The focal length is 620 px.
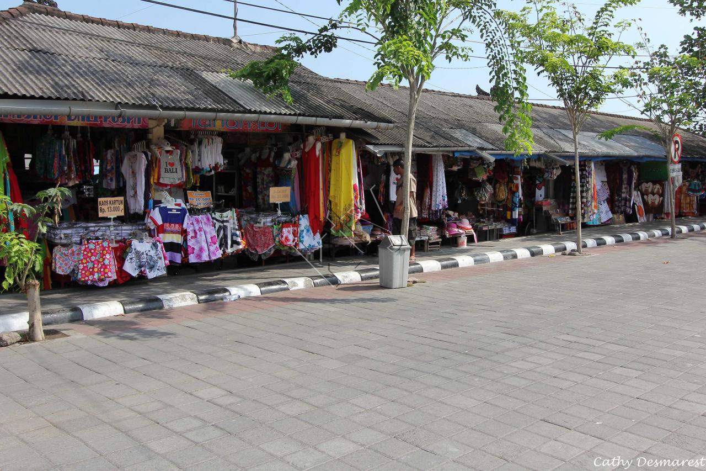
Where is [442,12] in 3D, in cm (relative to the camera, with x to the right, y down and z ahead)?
(156, -389, 1079)

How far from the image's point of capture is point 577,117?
15.0m

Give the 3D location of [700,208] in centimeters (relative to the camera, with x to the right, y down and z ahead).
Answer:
(1511, -117, 2678)

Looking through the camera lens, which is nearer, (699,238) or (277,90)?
(277,90)

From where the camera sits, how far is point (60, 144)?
9.30m

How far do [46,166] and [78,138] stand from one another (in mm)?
678

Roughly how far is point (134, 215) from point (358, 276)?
13.4 feet

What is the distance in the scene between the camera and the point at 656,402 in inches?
192

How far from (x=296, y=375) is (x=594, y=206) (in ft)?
52.6

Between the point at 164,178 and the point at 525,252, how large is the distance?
8621mm

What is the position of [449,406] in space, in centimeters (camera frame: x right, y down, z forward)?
(76, 135, 485)

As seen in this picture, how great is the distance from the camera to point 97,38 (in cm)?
1138

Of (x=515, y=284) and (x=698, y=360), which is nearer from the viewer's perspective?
(x=698, y=360)

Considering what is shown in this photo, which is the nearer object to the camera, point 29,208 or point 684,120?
point 29,208

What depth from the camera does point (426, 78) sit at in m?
10.4

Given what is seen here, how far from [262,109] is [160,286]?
3.35 metres

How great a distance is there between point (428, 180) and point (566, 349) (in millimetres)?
8401

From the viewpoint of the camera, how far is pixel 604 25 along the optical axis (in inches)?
545

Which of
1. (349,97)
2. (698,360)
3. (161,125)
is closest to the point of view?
(698,360)

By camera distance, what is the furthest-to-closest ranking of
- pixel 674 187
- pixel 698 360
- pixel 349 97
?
pixel 674 187 > pixel 349 97 > pixel 698 360

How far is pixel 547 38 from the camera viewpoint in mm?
13805

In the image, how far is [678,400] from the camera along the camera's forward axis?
4.94m

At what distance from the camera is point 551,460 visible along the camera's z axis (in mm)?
3910
